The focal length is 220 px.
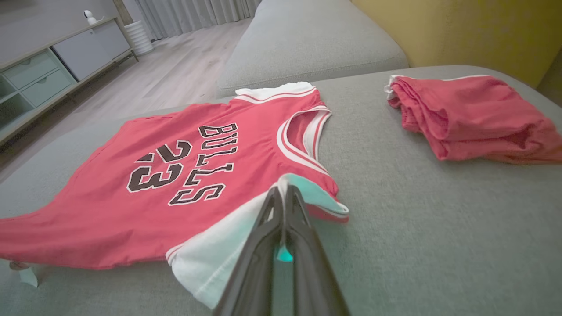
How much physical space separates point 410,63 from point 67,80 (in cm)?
253.3

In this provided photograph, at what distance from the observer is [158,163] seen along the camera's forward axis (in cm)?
31.7

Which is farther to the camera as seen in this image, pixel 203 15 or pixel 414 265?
pixel 203 15

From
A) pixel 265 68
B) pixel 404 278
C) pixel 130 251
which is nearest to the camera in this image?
pixel 404 278

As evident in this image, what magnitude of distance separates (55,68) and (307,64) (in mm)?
2279

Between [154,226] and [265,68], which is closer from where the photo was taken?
[154,226]

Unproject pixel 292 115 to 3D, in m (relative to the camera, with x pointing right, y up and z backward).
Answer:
(0.016, 0.085, -0.308)

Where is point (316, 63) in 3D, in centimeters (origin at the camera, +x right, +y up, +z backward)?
(9.4, 29.8, -57.4)

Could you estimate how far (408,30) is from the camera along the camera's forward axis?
22.96 inches

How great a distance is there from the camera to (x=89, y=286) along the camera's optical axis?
0.732ft

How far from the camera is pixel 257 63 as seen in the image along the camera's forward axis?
2.065 ft

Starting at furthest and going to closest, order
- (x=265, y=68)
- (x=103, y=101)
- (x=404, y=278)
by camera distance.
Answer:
1. (x=103, y=101)
2. (x=265, y=68)
3. (x=404, y=278)

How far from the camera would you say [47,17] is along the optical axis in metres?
1.824

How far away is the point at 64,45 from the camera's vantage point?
1.742 m

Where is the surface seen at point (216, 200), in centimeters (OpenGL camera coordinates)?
(-7.3, -2.9, -24.3)

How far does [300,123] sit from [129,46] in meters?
3.178

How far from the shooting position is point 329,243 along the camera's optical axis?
0.201m

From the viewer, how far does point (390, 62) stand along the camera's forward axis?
1.811ft

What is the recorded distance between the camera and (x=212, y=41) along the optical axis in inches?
98.91

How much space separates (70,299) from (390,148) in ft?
1.301

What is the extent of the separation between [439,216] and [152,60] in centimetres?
318.3

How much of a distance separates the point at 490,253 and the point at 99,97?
2.719 m

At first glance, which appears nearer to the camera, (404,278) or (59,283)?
(404,278)
